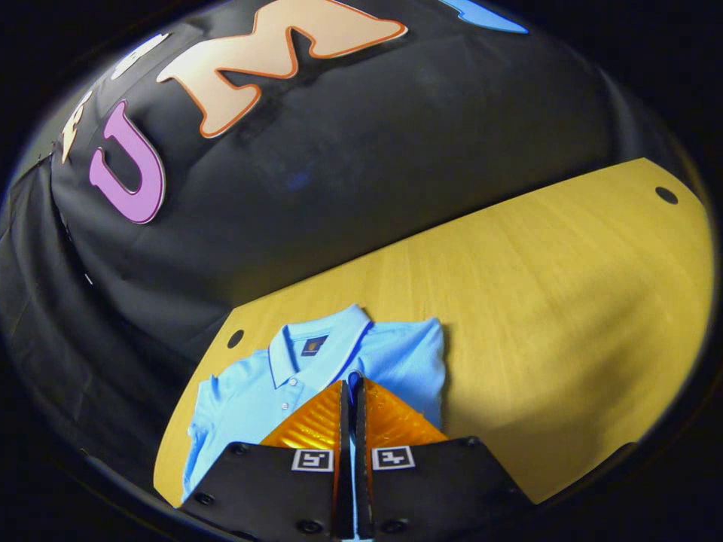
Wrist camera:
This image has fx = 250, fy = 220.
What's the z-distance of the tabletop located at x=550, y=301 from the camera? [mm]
approximately 162 mm

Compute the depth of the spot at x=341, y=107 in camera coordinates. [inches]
approximately 9.6 in

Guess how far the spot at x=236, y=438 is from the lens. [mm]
approximately 201 mm

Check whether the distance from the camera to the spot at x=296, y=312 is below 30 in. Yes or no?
yes

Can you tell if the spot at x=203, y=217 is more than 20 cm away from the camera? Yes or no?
yes

